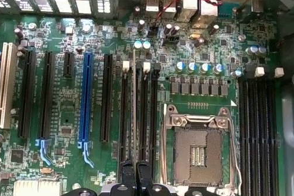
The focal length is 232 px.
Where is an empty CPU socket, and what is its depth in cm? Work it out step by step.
Position in the image: (199, 153)
Edges: (174, 156), (221, 158)
Span in pixels = sqrt((221 - 174)^2 + (158 - 156)^2) = 47 px
Physical span ≈ 4.8 cm
Distance = focal length * physical span / span in pixels = 232 * 4.8 / 47 = 23.7 cm
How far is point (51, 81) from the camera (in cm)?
23.3
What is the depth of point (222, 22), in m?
0.253
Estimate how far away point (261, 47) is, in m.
0.242
